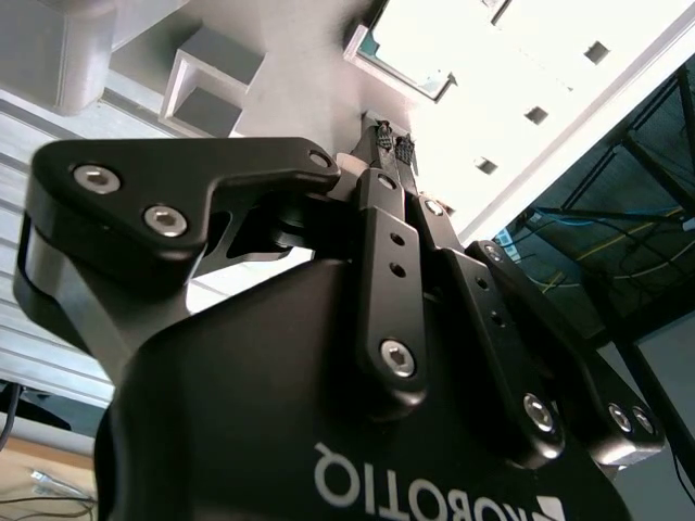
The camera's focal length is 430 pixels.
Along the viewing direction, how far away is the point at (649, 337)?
Somewhere near 112.0 cm.
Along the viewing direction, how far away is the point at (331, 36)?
Somewhere near 21.5 cm.
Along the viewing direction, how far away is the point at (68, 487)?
Somewhere near 91.8 cm.
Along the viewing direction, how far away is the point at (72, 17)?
Somewhere near 8.5 cm.
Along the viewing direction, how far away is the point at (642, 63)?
Somewhere near 22.3 cm.
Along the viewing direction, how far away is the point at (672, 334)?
Somewhere near 108.4 cm.
